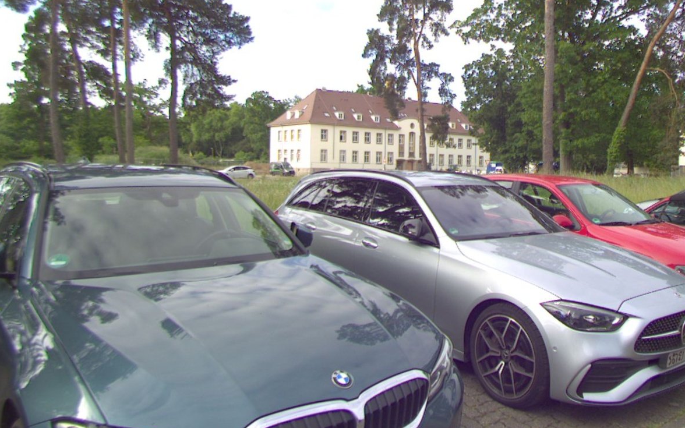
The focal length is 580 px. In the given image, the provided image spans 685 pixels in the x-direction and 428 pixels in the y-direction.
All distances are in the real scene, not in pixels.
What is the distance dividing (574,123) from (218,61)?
30.0 m

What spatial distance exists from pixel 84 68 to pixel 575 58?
4043cm

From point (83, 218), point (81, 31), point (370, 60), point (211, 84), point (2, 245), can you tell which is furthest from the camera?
point (370, 60)

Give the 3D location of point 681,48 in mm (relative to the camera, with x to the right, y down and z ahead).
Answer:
(27222, -12705, 42544)

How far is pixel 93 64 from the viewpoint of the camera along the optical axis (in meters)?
49.0

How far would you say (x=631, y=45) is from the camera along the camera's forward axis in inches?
1954

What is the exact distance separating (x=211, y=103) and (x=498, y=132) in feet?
134

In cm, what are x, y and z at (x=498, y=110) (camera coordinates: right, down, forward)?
(2045, -1300, 7282)

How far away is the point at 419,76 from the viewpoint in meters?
57.2

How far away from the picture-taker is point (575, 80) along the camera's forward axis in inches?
1755

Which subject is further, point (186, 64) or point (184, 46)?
point (186, 64)

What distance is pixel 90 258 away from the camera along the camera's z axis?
13.3ft

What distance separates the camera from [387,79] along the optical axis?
57869 millimetres

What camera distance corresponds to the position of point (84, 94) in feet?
155

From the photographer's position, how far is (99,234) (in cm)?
411

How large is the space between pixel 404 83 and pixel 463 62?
770 inches

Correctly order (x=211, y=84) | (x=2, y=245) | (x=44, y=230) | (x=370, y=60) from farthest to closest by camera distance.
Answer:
1. (x=370, y=60)
2. (x=211, y=84)
3. (x=44, y=230)
4. (x=2, y=245)

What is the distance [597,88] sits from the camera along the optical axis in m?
47.5

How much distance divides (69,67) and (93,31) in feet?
11.3

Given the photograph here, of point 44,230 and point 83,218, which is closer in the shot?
point 44,230

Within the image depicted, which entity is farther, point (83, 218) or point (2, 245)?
point (83, 218)

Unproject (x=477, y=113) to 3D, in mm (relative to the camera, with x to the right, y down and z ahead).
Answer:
(17177, -12213, 71251)

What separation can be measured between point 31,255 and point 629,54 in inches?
1958
